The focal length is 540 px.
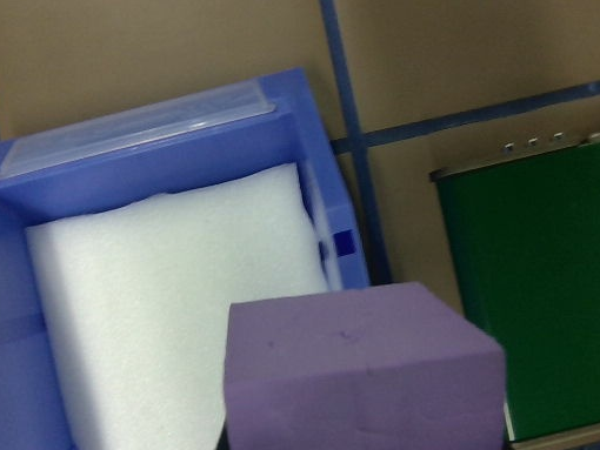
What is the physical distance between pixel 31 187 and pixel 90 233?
40mm

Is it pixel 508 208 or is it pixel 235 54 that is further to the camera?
pixel 235 54

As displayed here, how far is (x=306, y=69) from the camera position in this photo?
0.354 metres

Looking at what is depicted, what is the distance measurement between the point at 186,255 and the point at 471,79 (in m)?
0.214

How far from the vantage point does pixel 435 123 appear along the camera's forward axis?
35.4cm

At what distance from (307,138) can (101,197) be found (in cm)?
13.5

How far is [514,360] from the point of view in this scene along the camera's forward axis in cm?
28.6

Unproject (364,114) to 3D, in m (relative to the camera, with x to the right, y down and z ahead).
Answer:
(0.042, -0.072, 0.354)

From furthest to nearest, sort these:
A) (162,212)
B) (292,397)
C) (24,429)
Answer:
(162,212) → (24,429) → (292,397)

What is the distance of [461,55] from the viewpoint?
1.163 feet

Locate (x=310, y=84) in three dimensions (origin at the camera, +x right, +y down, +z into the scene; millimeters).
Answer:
(7, -91, 354)

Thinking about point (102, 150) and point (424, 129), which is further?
point (424, 129)

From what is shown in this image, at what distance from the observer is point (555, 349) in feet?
0.937

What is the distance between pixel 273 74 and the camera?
35.1cm

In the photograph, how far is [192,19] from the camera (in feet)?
1.173

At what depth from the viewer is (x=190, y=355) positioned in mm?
322

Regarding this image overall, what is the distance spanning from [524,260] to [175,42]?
0.252 metres

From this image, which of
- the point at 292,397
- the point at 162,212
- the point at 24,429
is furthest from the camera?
the point at 162,212

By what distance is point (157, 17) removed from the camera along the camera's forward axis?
0.358 metres

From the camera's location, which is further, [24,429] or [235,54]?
[235,54]

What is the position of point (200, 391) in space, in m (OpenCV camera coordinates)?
(-0.059, 0.099, 0.321)

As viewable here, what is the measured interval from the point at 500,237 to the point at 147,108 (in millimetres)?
227

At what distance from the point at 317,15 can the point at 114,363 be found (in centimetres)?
25.0
